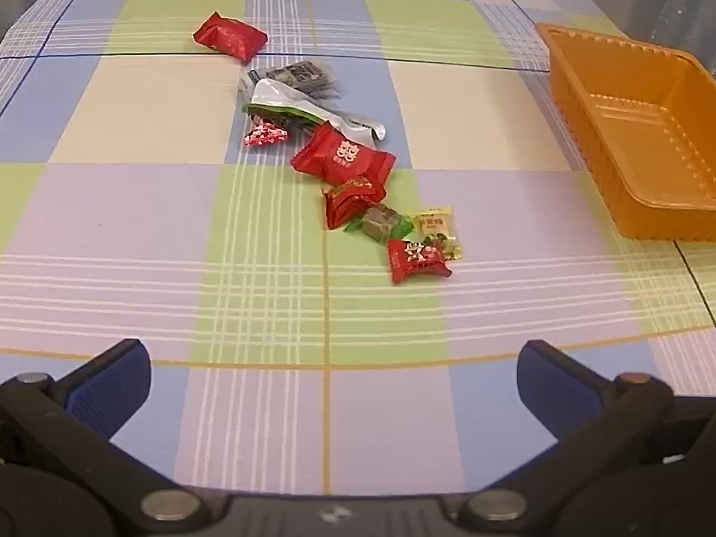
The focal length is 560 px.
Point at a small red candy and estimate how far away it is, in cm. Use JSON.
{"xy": [407, 257], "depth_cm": 35.8}
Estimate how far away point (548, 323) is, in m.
0.34
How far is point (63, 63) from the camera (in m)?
0.52
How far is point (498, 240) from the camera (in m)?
0.39
